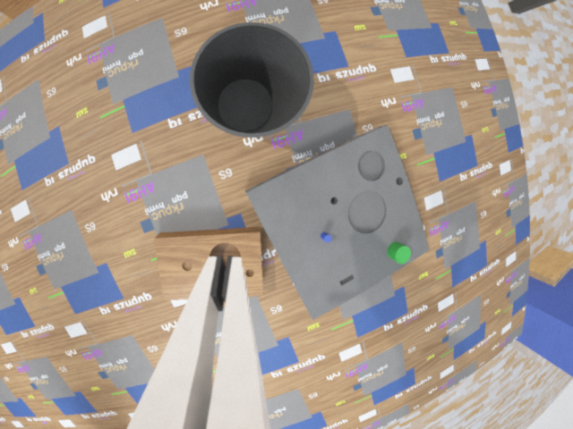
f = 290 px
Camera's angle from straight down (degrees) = 15 degrees
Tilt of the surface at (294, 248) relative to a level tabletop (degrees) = 0 degrees
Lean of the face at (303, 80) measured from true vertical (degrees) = 7 degrees
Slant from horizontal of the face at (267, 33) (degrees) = 82 degrees
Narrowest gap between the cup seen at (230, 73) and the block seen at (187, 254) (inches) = 4 in
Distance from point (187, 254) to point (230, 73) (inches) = 7 in
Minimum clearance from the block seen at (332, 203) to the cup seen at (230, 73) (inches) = 2 in
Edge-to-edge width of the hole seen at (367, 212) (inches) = 2 in
